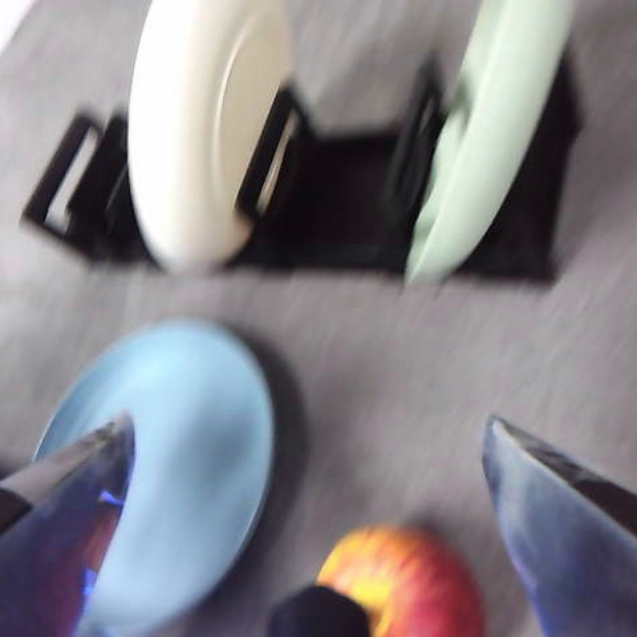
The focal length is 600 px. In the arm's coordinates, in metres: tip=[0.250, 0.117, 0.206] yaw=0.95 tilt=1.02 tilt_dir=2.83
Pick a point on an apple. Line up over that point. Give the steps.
Apple: pixel (413, 587)
Spot straight below the gripper: (491, 580)
Error right in the image: about -0.020 m
Error up in the image: about -0.011 m
Image right, in the arm's axes = (cos(yaw), sin(yaw)) = (cos(0.95), sin(0.95)) = (0.582, 0.813)
Image up, in the arm's axes = (-sin(yaw), cos(yaw)) = (-0.813, 0.582)
Move = error right * image right + error up * image up = -0.020 * (0.582, 0.813) + (-0.011) * (-0.813, 0.582) = (-0.003, -0.023) m
Goal = tip + move = (0.250, 0.117) + (-0.003, -0.023) = (0.247, 0.094) m
Distance to move = sqrt((-0.003)^2 + (-0.023)^2) = 0.023 m
Lined up before the move (within 0.02 m)? 0.023 >= 0.02, so no
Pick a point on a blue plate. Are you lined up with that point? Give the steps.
Blue plate: pixel (191, 388)
Spot straight below the gripper: (491, 580)
Error right in the image: about -0.185 m
Error up in the image: about 0.135 m
Image right, in the arm's axes = (cos(yaw), sin(yaw)) = (cos(0.95), sin(0.95)) = (0.582, 0.813)
Image up, in the arm's axes = (-sin(yaw), cos(yaw)) = (-0.813, 0.582)
Move = error right * image right + error up * image up = -0.185 * (0.582, 0.813) + 0.135 * (-0.813, 0.582) = (-0.217, -0.072) m
Goal = tip + move = (0.250, 0.117) + (-0.217, -0.072) = (0.033, 0.045) m
Distance to move = sqrt((-0.217)^2 + (-0.072)^2) = 0.229 m
Lined up (within 0.02 m)? 0.229 >= 0.02, so no
